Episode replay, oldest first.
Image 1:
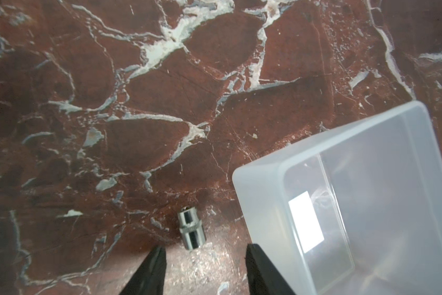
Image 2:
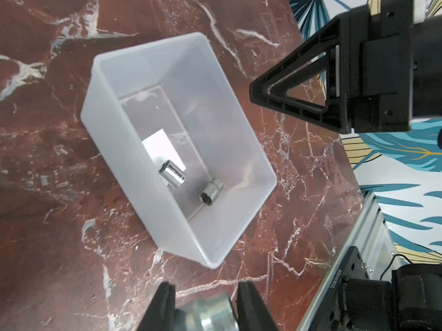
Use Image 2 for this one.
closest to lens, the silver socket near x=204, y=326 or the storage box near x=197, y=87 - The silver socket
